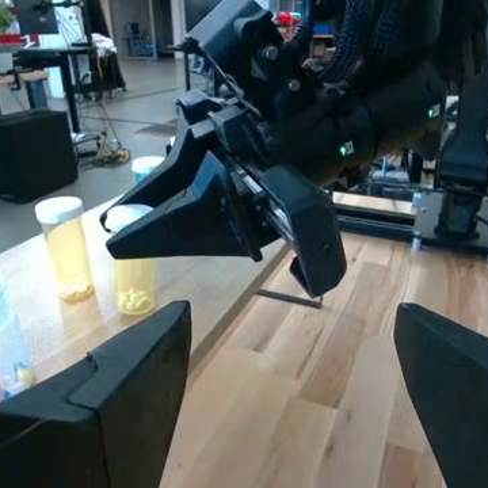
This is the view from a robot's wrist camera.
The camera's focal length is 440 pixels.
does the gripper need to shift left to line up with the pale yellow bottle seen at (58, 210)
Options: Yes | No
Yes
